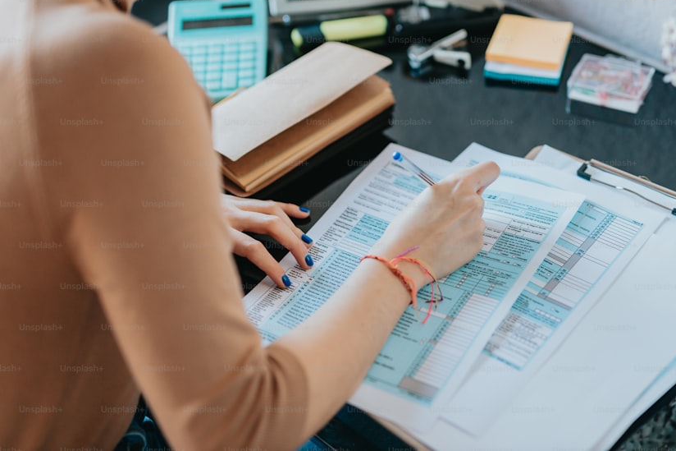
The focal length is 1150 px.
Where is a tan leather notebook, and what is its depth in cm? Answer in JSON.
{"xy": [297, 114], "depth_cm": 112.9}
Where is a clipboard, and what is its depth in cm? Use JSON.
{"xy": [644, 187], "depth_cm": 106.2}
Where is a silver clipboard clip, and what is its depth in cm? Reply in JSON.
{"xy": [640, 182], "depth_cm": 107.3}
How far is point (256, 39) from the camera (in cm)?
129.0
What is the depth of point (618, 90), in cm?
119.9
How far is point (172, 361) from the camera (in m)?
0.798
